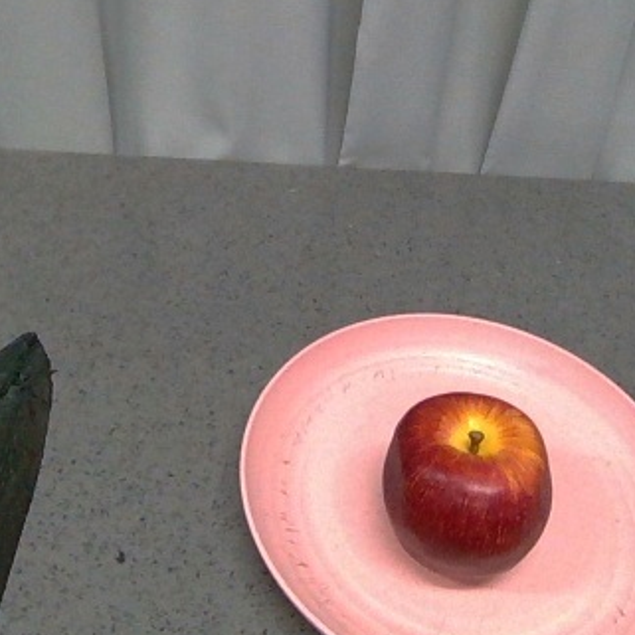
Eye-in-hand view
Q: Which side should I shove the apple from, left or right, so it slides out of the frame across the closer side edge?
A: left
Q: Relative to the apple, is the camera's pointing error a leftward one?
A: yes
